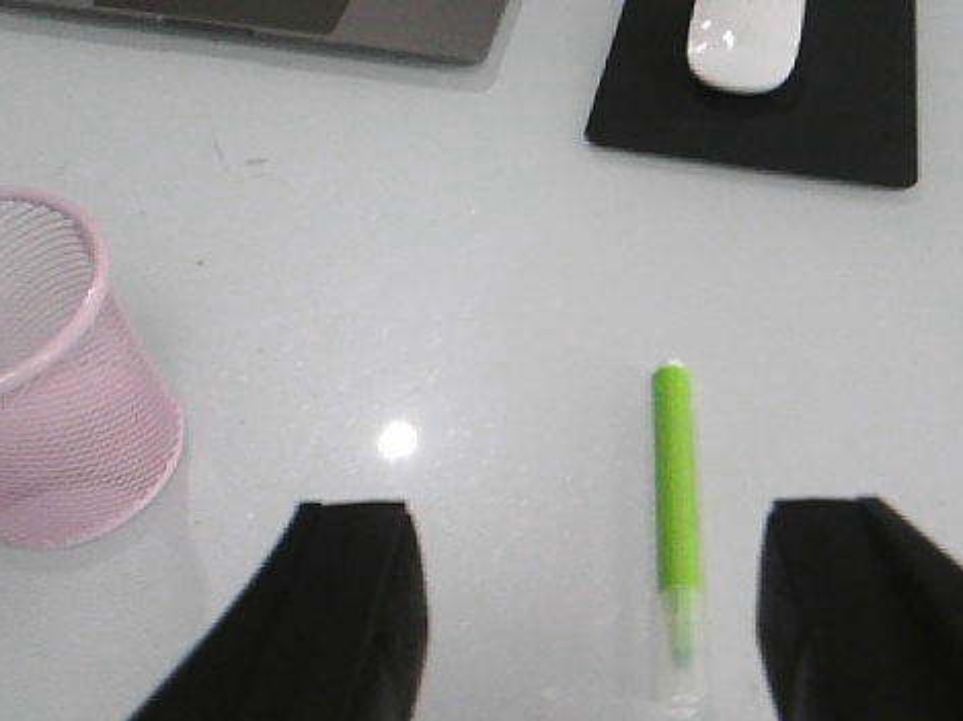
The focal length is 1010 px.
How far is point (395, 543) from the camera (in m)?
0.101
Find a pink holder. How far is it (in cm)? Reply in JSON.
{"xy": [50, 426], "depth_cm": 31.9}
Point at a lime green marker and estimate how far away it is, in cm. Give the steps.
Position in the image: (670, 385)
Edge pixels: (674, 362), (684, 711)
Size in pixels = sqrt((684 - 674)^2 + (711 - 362)^2) = 349 px
Real size ≈ 12.9 cm
Distance = focal length * real size / size in pixels = 1010 * 12.9 / 349 = 37.3 cm
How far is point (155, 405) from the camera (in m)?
0.369
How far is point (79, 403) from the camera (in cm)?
32.4
